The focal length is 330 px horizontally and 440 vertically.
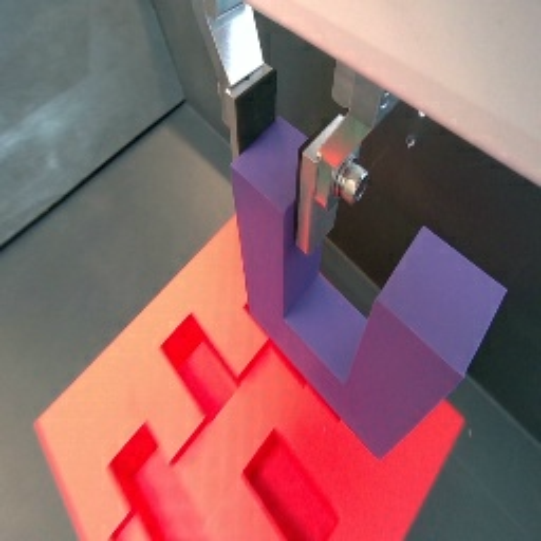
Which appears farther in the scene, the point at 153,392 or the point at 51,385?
the point at 51,385

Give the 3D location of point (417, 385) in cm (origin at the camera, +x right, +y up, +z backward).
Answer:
(5.5, -3.1, -11.8)

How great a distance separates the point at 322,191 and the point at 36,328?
1.182ft

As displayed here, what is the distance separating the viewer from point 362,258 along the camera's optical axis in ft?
1.12

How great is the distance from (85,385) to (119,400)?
0.03m

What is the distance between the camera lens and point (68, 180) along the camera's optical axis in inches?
16.76

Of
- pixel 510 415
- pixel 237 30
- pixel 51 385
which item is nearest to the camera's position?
pixel 237 30

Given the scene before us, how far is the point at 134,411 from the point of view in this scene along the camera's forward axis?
0.833 ft

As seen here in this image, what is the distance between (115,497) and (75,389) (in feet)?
0.25

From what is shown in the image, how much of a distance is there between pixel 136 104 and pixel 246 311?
0.31m

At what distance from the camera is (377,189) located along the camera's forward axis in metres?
0.29

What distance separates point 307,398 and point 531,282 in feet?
0.54

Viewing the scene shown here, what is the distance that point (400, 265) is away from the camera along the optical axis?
0.378 ft

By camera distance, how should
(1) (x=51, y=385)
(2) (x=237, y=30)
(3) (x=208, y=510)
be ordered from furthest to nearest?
1. (1) (x=51, y=385)
2. (3) (x=208, y=510)
3. (2) (x=237, y=30)

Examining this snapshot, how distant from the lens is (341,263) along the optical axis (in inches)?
13.97

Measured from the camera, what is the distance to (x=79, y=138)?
0.43 metres

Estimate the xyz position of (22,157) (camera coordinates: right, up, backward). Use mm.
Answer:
(-300, 105, -404)

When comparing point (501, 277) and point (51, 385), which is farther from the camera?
point (51, 385)

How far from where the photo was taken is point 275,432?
25.5 centimetres

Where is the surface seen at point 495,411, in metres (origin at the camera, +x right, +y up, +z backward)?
(0.200, -0.092, -0.283)

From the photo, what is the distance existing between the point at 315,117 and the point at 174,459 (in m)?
0.26

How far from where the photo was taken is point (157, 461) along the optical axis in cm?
27.8

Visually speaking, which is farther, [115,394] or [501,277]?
[115,394]
